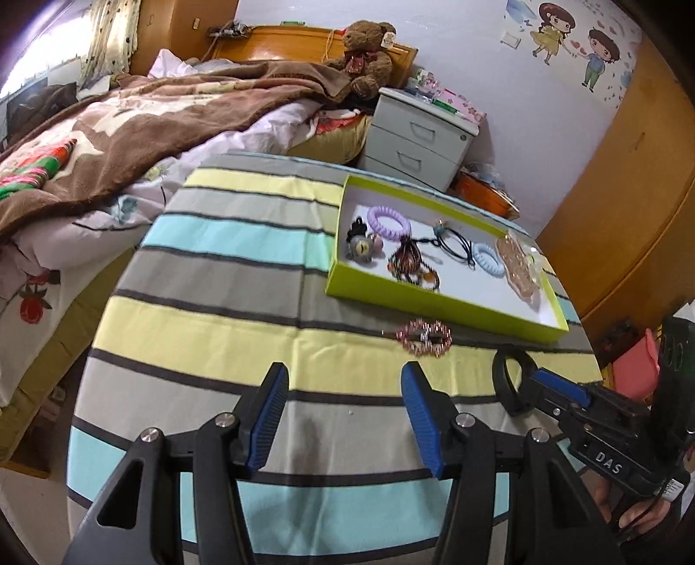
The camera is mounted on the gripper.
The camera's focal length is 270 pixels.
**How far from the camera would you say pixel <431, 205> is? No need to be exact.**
29 centimeters

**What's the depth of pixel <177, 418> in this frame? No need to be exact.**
12 centimeters

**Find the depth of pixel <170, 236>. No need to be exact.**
20 centimeters

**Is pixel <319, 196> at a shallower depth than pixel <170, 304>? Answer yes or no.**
No

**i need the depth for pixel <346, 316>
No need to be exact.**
20 centimeters

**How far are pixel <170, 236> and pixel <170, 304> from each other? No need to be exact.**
8 centimeters

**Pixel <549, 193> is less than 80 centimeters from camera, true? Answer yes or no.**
No

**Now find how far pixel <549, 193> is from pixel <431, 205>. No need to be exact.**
135 centimeters

